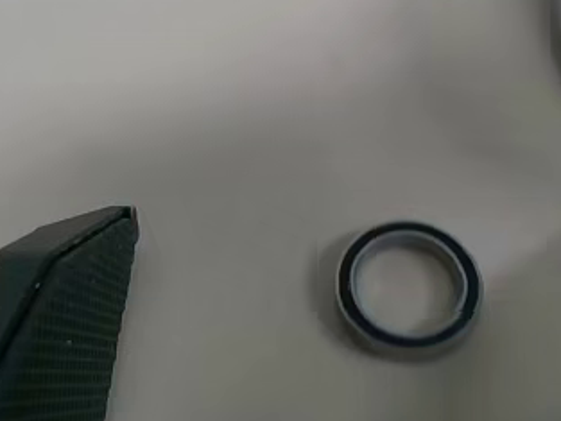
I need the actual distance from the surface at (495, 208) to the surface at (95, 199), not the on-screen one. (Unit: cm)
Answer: 6.1 centimeters.
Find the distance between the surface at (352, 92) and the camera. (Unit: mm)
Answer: 119 millimeters.
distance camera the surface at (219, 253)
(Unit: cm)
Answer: 10.4 centimeters.
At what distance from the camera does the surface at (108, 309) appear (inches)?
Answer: 3.7 inches.
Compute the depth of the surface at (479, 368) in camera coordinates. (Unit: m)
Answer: 0.093 meters.
